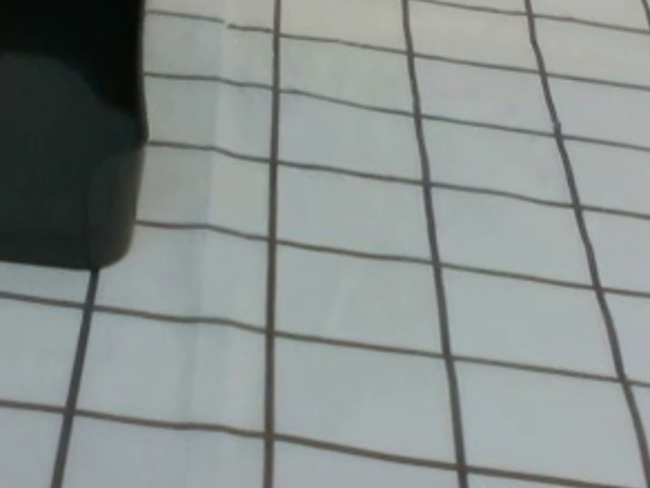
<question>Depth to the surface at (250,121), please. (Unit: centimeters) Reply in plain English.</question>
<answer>The surface at (250,121) has a depth from the camera of 43.4 centimeters.</answer>
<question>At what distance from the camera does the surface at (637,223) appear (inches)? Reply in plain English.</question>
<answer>The estimated depth of the surface at (637,223) from the camera is 17.0 inches.</answer>
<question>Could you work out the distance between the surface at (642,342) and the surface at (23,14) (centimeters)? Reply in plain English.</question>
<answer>In the real scene, the surface at (642,342) and the surface at (23,14) are separated by 22.2 centimeters, point to point.</answer>
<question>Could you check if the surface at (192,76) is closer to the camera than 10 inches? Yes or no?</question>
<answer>No.</answer>
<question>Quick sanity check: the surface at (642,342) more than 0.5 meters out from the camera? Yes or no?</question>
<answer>No.</answer>
